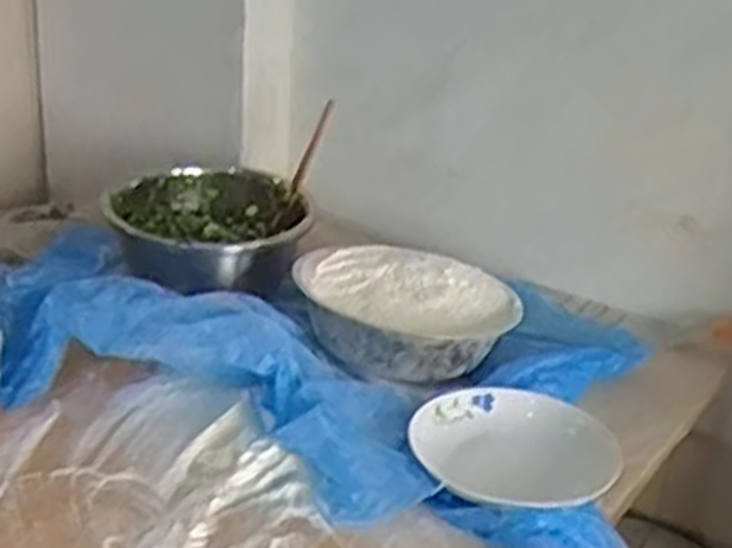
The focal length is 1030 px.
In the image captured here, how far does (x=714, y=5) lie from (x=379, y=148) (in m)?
0.427

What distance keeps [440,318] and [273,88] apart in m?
0.449

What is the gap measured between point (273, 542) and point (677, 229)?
25.40 inches

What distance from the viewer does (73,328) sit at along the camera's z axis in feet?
3.273

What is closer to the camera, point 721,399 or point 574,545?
point 574,545

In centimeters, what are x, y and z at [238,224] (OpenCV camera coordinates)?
(-15.9, -6.2, 128.6)

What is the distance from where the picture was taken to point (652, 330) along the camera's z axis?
1299 mm

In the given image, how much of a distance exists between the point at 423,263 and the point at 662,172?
31.4cm

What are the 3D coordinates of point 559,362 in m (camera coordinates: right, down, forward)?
(0.209, 0.095, 1.117)

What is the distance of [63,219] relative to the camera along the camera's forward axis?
4.701ft

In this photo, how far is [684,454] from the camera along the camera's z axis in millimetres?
1343

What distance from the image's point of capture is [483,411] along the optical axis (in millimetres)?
1039

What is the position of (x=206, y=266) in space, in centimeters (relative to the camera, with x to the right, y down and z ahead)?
(-18.2, -0.9, 117.9)

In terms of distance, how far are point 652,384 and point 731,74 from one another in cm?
36.4

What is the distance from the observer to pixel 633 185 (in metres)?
1.251

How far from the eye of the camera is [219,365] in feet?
3.334

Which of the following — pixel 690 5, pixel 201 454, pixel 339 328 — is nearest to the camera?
pixel 201 454

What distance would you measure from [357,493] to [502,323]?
28.9 cm

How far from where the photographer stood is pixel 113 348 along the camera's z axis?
1.009m

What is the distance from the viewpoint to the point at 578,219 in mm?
1292

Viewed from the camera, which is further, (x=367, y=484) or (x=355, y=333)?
(x=355, y=333)

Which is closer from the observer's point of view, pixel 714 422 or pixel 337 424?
pixel 337 424

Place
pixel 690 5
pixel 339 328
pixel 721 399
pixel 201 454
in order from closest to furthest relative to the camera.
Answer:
pixel 201 454 → pixel 339 328 → pixel 690 5 → pixel 721 399
